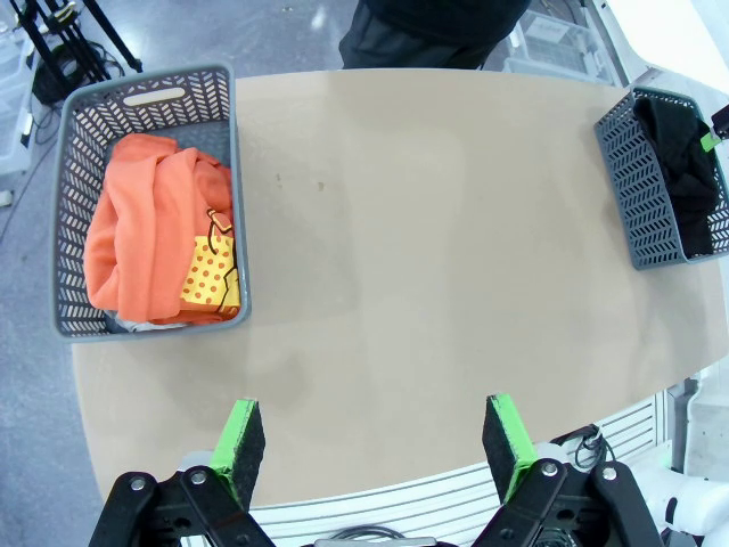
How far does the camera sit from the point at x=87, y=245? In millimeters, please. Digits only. 346
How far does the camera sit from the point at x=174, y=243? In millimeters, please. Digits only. 344
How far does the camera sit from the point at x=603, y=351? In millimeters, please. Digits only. 573
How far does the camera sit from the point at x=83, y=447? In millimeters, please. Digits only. 1176
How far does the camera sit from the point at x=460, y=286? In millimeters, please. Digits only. 550
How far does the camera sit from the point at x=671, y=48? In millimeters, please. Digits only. 755
